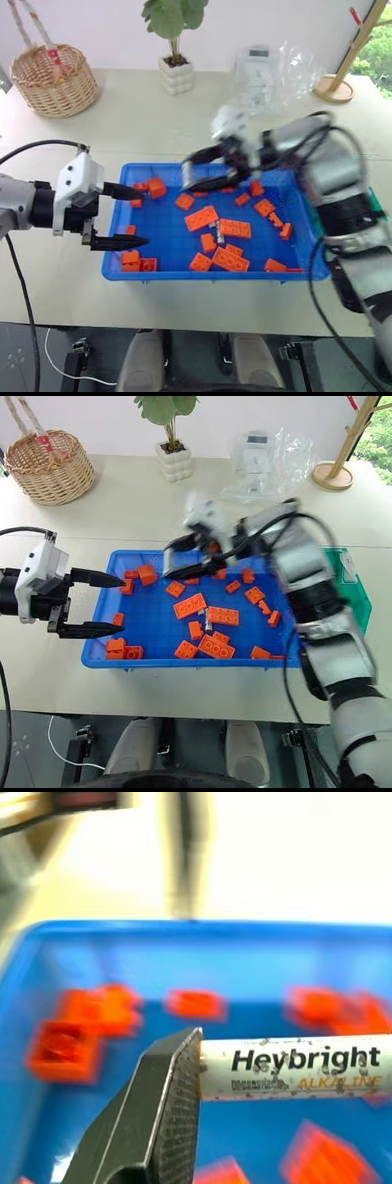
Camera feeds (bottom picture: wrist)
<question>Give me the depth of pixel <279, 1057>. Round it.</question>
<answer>4 in.</answer>
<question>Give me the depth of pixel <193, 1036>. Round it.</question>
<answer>4 in.</answer>
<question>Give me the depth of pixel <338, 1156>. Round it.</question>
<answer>7 in.</answer>
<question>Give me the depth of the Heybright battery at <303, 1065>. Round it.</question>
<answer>4 in.</answer>
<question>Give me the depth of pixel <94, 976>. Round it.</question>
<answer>10 in.</answer>
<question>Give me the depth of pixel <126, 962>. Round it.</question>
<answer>10 in.</answer>
